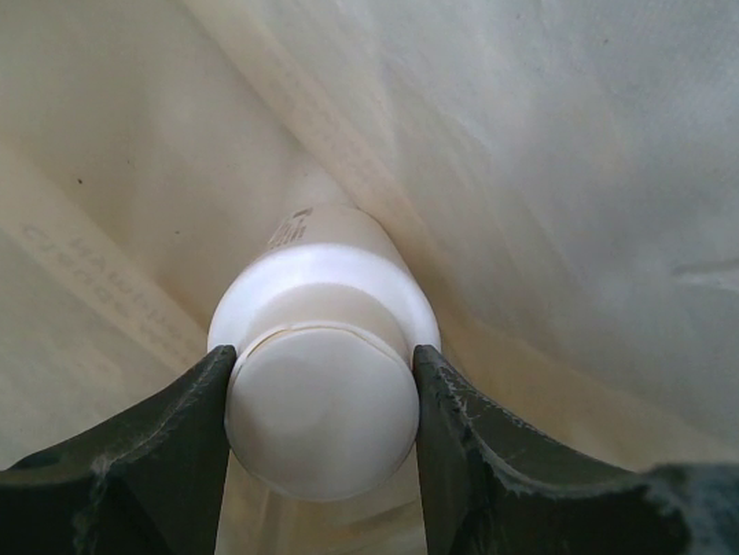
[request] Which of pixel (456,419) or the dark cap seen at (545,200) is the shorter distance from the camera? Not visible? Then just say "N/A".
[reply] N/A
